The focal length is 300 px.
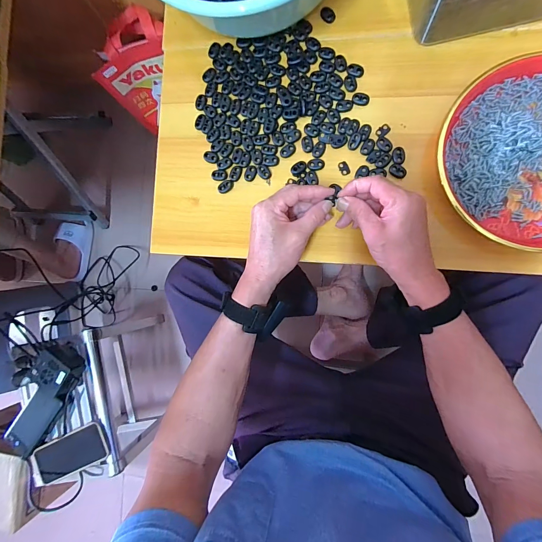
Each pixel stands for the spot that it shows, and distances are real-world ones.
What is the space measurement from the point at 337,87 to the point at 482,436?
433mm

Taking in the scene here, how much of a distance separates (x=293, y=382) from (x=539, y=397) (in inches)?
27.99

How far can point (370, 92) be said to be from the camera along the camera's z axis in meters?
0.38

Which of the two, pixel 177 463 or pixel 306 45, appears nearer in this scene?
pixel 177 463

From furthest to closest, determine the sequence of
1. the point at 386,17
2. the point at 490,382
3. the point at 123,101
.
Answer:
1. the point at 123,101
2. the point at 386,17
3. the point at 490,382

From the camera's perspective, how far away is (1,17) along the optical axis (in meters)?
0.45

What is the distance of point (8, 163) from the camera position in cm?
84.7

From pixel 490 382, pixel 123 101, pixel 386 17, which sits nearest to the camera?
pixel 490 382

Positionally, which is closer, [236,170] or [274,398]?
[236,170]

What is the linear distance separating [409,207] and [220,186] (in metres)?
0.24

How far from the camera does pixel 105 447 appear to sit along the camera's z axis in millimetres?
571

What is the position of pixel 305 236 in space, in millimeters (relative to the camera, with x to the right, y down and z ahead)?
(40, -40, 339)

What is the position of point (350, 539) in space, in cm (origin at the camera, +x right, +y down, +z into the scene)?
(6.9, 23.2, 25.7)

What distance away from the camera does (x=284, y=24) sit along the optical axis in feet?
1.25

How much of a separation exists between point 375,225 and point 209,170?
23.3 cm

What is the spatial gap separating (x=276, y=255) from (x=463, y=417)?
0.26 meters

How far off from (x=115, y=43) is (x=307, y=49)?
487 mm

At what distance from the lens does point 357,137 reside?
37.9cm

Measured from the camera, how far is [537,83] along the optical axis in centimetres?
34.4

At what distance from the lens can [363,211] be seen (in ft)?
1.10

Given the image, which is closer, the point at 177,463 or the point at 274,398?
the point at 177,463

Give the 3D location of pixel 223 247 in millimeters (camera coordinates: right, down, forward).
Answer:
(-65, -32, 406)

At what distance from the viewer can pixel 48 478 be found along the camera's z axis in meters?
0.57
